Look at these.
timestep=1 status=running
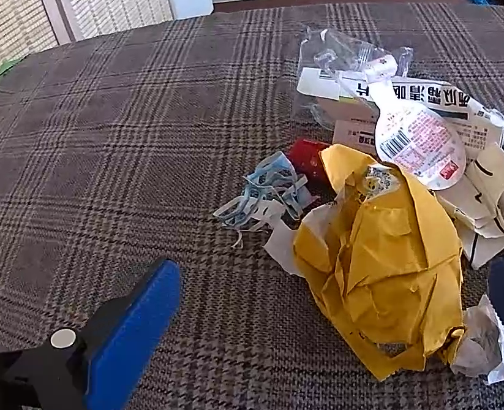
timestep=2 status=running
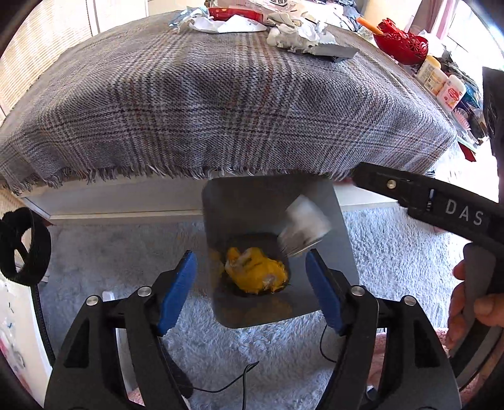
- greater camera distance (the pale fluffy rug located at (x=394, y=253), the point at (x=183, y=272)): pale fluffy rug located at (x=394, y=253)
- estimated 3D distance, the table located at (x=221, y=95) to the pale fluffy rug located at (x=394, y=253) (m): 0.655
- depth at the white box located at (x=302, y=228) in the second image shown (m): 0.247
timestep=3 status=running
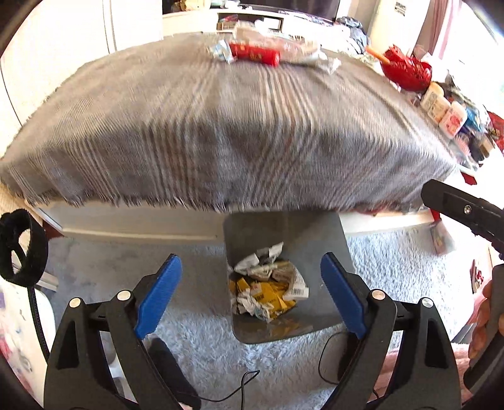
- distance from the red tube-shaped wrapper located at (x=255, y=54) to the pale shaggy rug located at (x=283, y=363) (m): 0.650
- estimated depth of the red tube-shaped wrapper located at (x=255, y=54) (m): 0.252
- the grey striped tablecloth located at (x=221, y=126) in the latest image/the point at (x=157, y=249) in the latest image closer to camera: grey striped tablecloth located at (x=221, y=126) in the latest image
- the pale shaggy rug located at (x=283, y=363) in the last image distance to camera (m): 0.353
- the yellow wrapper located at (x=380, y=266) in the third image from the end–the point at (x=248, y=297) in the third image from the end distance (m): 0.119
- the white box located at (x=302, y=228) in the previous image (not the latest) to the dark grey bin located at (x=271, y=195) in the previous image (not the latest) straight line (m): 0.061
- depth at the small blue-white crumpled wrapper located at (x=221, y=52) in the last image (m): 0.233
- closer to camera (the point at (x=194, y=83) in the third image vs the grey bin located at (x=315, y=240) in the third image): point at (x=194, y=83) in the third image
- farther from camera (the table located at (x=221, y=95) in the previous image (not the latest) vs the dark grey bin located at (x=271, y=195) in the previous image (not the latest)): dark grey bin
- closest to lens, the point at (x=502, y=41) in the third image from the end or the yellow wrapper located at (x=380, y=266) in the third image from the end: yellow wrapper located at (x=380, y=266) in the third image from the end
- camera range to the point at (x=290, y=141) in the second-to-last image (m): 0.218
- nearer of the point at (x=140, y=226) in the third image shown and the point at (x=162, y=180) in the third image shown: point at (x=162, y=180) in the third image shown
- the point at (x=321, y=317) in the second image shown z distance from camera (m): 0.402
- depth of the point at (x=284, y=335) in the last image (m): 0.214
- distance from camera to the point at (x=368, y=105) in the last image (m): 0.235
